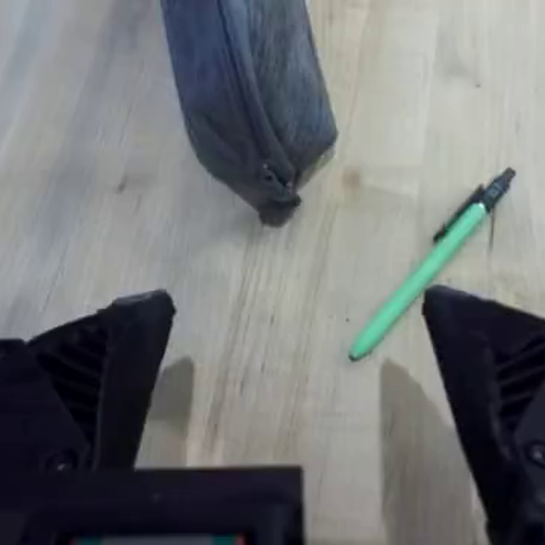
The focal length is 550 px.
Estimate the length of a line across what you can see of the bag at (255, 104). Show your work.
Actual size: about 7.8 cm
Edge pixels: (183, 122), (326, 87)
Size in pixels = sqrt((326 - 183)^2 + (122 - 87)^2) = 147 px
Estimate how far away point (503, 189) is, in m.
0.317
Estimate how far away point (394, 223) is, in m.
0.313
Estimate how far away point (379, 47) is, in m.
0.350
